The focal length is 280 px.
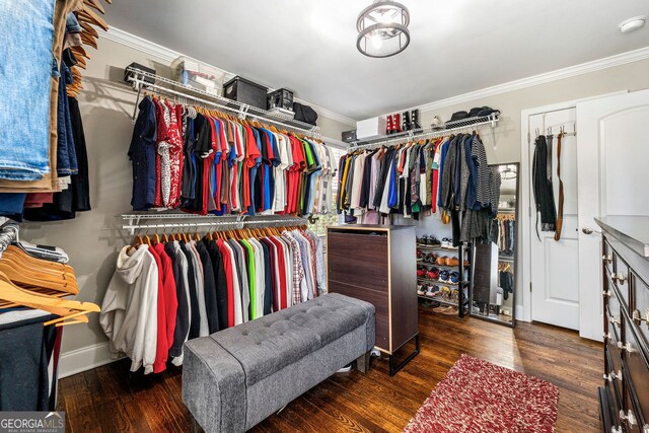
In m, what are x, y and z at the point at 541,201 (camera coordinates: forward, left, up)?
(2.86, -2.22, 0.16)

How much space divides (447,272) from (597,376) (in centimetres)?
153

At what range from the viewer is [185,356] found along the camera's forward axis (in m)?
1.47

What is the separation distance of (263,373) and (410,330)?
4.31 feet

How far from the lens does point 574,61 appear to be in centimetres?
264

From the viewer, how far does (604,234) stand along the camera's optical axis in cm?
145

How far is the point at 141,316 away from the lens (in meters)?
1.82

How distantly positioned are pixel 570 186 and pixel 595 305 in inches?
44.8

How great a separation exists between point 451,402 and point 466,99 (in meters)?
3.22

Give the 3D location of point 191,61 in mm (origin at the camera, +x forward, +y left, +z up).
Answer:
(2287, 1093, 1272)

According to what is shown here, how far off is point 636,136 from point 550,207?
831 millimetres

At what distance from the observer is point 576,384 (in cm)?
189

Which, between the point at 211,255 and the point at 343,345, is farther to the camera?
the point at 211,255

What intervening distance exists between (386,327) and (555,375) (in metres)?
1.24

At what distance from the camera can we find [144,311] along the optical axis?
1.83 meters

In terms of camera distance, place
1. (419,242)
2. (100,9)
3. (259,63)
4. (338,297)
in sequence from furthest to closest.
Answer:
(419,242), (259,63), (338,297), (100,9)

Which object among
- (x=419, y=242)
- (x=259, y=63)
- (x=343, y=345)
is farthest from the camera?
(x=419, y=242)

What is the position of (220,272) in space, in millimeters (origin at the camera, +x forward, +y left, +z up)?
(2203, 821, -440)

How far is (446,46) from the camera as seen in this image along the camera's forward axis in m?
2.37

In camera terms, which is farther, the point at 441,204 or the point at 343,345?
the point at 441,204

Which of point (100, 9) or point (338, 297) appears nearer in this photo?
point (100, 9)

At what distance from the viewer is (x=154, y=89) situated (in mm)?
2260

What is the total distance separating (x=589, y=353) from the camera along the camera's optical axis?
7.58ft
